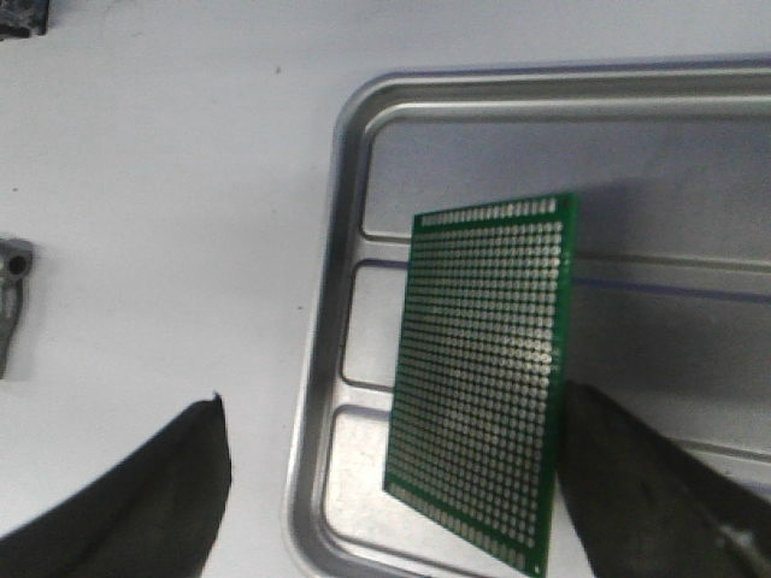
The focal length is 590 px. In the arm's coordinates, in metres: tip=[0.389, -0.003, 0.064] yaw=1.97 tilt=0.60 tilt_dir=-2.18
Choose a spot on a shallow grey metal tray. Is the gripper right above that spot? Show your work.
Shallow grey metal tray: pixel (663, 149)
Spot straight below the gripper: (438, 422)
Error right in the picture ≈ 0.056 m
Error up in the picture ≈ 0.069 m
Picture right, in the arm's axes = (cos(yaw), sin(yaw)) = (cos(1.97), sin(1.97)) = (-0.389, 0.921)
Picture up, in the arm's axes = (-sin(yaw), cos(yaw)) = (-0.921, -0.389)
Move = error right · picture right + error up · picture up = 0.056 · (-0.389, 0.921) + 0.069 · (-0.921, -0.389) = (-0.085, 0.025) m
Target = tip + move = (0.389, -0.003) + (-0.085, 0.025) = (0.304, 0.022) m
Distance to move = √((-0.085)² + 0.025²) = 0.089 m
Lined up (within 0.02 m)? 0.089 ≥ 0.02, so no
